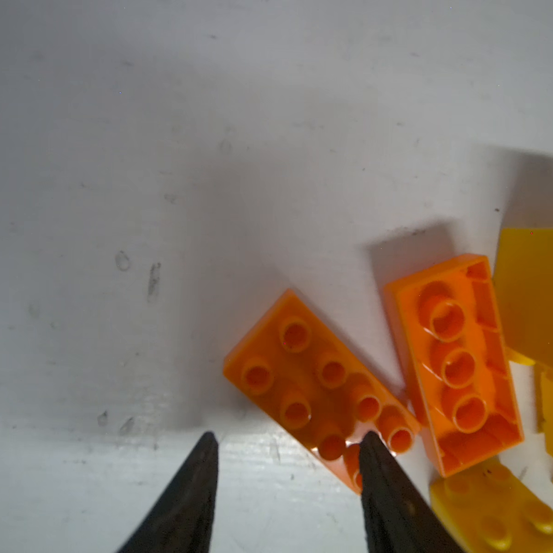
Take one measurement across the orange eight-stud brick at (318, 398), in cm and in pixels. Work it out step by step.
Real size ≈ 3.0 cm
Edges: (286, 431), (358, 359)
Apparent size = √((358 − 286)² + (431 − 359)²) = 102 px
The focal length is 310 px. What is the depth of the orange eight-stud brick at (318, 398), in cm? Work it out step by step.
Depth = focal length × real size / apparent size = 310 × 3.0 / 102 = 9.1 cm
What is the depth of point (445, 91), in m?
0.101
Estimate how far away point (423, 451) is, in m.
0.119
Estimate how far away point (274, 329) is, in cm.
9.5
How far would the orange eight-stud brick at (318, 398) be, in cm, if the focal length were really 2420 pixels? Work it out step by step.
Depth = focal length × real size / apparent size = 2420 × 3.0 / 102 = 71.2 cm
